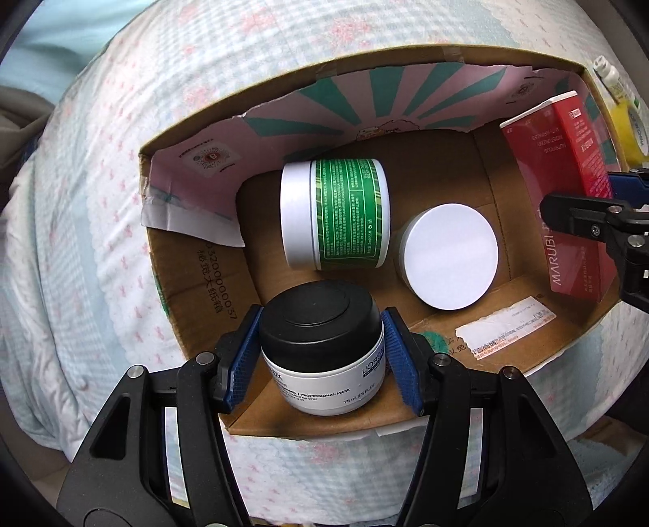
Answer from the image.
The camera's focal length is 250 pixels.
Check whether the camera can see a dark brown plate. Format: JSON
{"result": false}
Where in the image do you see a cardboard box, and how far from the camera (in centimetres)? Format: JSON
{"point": [195, 292], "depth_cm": 12.8}
